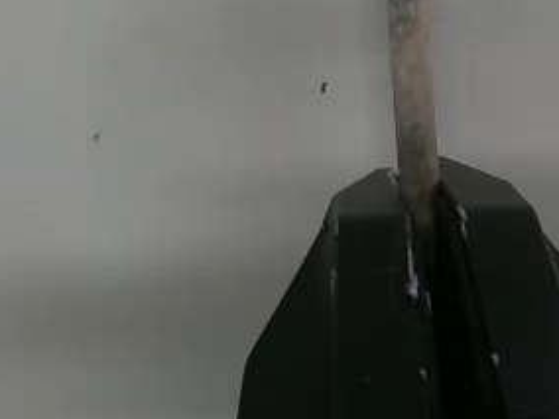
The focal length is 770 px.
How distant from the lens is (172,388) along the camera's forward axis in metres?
0.10

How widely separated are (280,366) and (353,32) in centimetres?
5.6

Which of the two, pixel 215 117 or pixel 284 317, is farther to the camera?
pixel 215 117

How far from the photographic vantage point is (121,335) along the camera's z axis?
0.345ft

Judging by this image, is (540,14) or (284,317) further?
(540,14)

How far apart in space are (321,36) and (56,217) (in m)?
0.04

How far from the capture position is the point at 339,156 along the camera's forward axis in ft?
0.34

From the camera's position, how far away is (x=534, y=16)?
4.19 inches

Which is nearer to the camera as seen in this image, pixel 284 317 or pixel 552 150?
pixel 284 317

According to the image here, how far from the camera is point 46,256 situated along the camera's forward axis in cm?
10.7

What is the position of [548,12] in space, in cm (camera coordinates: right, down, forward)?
(3.9, -2.8, 10.7)

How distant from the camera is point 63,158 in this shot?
10.9 cm

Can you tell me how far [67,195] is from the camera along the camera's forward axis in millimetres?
108

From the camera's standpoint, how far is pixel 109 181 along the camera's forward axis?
10.8 centimetres

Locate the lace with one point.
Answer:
(400, 18)

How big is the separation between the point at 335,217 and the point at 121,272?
3.8 cm

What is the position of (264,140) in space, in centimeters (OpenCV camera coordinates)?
(-0.2, -1.0, 10.6)
